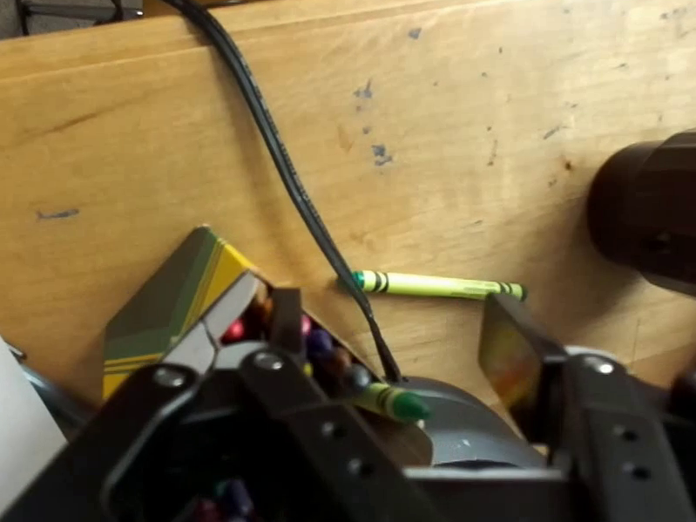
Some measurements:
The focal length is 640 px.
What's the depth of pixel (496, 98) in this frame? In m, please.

0.282

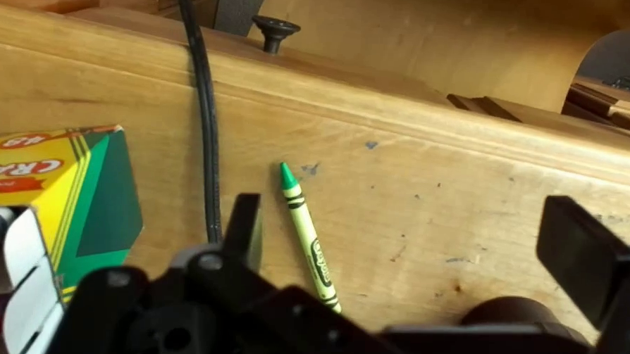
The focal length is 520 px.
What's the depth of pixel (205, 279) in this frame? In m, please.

0.110

